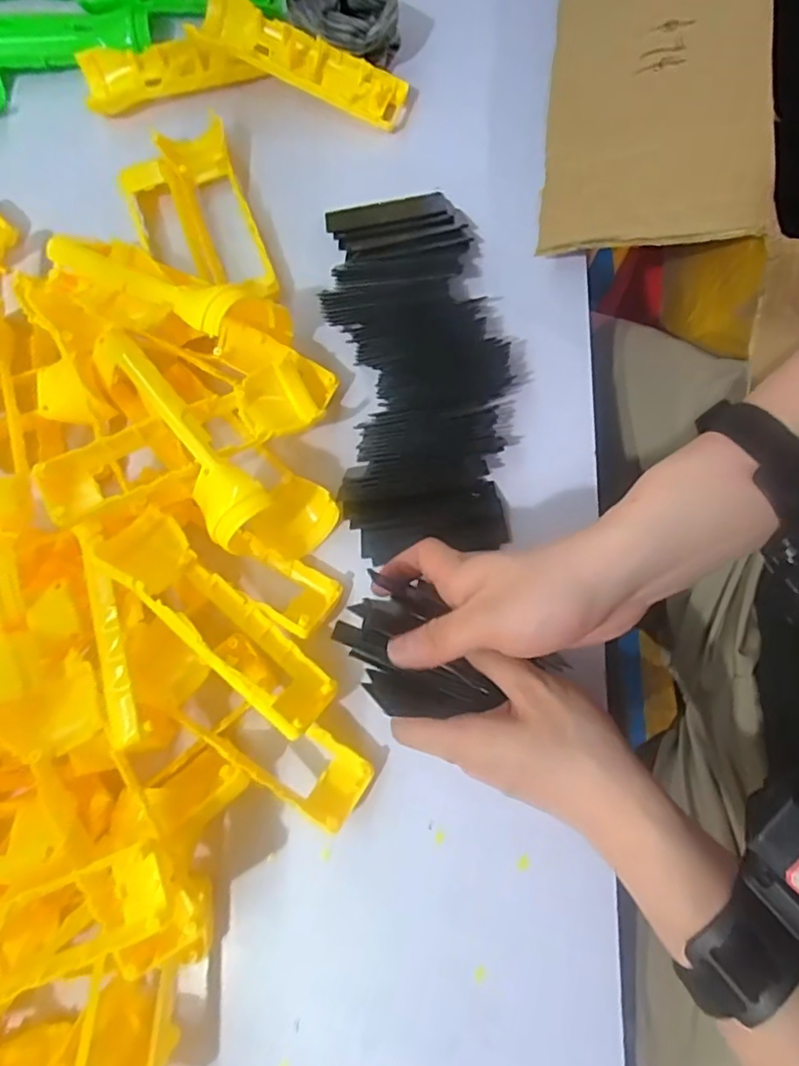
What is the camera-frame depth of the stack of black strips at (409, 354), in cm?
42.2
